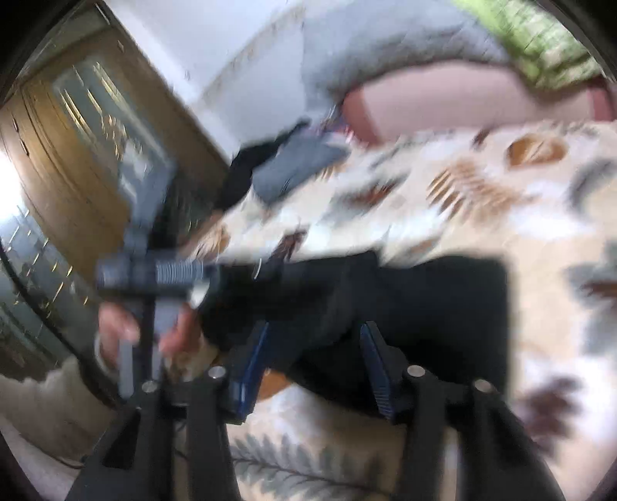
distant one of the spot at pixel (206, 248), the spot at pixel (506, 327)	the spot at pixel (206, 248)
depth order the spot at pixel (143, 261) vs the spot at pixel (440, 158) - farther	the spot at pixel (440, 158)
depth separation the spot at pixel (164, 268) to the spot at pixel (314, 431)	27 millimetres
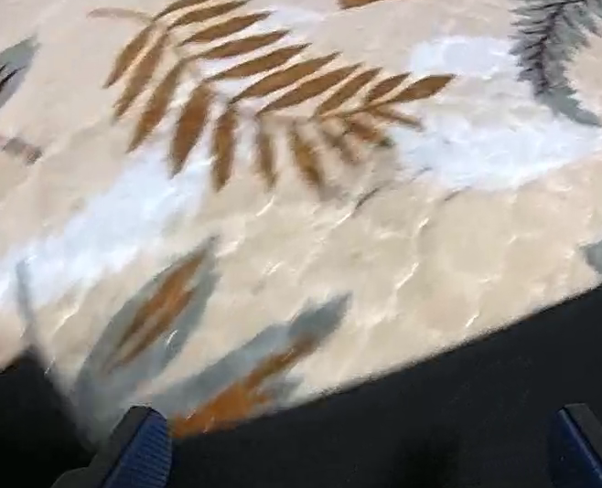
distant one of the spot at pixel (306, 470), the spot at pixel (424, 196)	the spot at pixel (424, 196)
depth order the spot at pixel (279, 2) vs the spot at pixel (412, 123) - farther	the spot at pixel (279, 2)
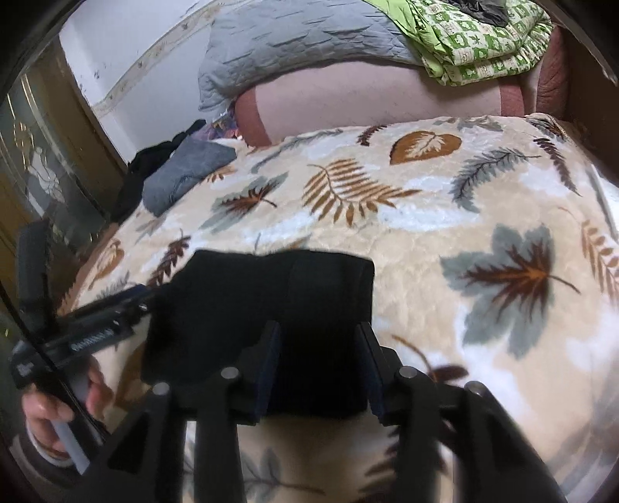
distant one of the spot at pixel (481, 152), the spot at pixel (256, 145)	the spot at pixel (256, 145)
depth order the spot at pixel (190, 404) vs the spot at pixel (454, 312) - farther	the spot at pixel (454, 312)
